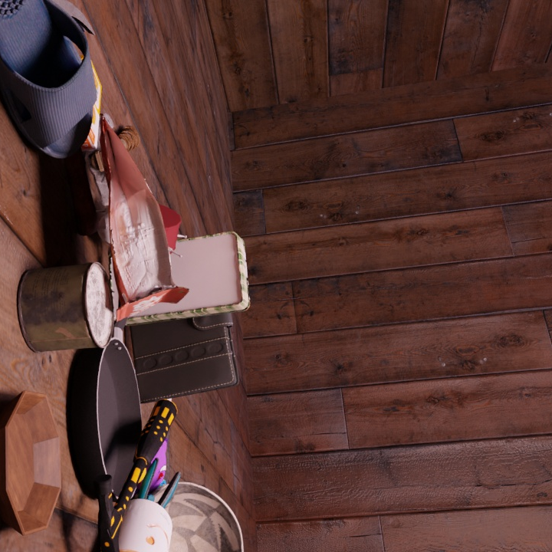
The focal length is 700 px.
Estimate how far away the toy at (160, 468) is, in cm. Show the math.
Edge pixels: (163, 440), (160, 488)
Real size across the line of sight ~ 7.1 cm
Apparent size = sqrt((163 - 160)**2 + (488 - 440)**2) = 48 px
Distance = focal length * real size / apparent size = 700 * 7.1 / 48 = 103.5 cm
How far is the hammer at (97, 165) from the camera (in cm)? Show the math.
Edge pixels: (138, 131), (102, 197)
Real size across the line of sight ~ 11.6 cm
Apparent size = sqrt((138 - 102)**2 + (197 - 131)**2) = 75 px
Distance = focal length * real size / apparent size = 700 * 11.6 / 75 = 108.3 cm
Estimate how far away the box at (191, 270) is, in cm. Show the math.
Edge pixels: (127, 320), (249, 303)
Real size across the line of sight ~ 18.2 cm
Apparent size = sqrt((249 - 127)**2 + (320 - 303)**2) = 123 px
Distance = focal length * real size / apparent size = 700 * 18.2 / 123 = 103.6 cm
